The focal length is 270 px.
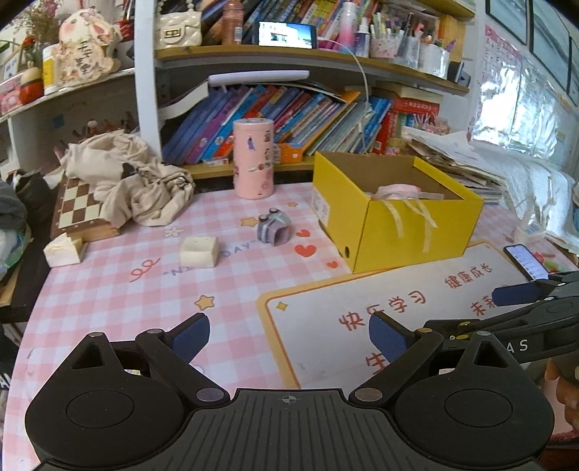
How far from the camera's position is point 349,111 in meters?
0.673

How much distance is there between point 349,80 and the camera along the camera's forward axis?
69.9cm

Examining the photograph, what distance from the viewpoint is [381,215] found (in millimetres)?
334

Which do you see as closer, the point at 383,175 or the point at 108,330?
the point at 108,330

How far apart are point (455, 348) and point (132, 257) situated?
1.469 ft

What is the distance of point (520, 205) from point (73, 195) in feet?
5.940

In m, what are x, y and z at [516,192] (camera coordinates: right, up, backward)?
(1.210, 0.310, -1.053)

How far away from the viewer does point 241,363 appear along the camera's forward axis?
0.265 m

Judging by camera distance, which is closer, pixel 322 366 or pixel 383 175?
pixel 322 366

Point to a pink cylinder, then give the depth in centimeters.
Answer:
(253, 159), 51.5 centimeters

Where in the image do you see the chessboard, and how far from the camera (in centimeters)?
(77,210), 39.3 centimeters

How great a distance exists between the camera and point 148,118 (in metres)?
0.453

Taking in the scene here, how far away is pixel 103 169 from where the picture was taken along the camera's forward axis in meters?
0.386

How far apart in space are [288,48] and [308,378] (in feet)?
2.035

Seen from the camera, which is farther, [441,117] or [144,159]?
[441,117]

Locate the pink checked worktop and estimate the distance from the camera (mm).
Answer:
(119,294), 326 mm

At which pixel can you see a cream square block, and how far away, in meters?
(199, 251), 0.369 meters

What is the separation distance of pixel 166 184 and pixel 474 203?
58.4cm

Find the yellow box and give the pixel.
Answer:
[391,232]

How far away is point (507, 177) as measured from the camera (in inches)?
40.19

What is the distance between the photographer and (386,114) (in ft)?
2.333

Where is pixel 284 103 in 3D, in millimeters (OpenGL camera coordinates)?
(-16, 372, -615)
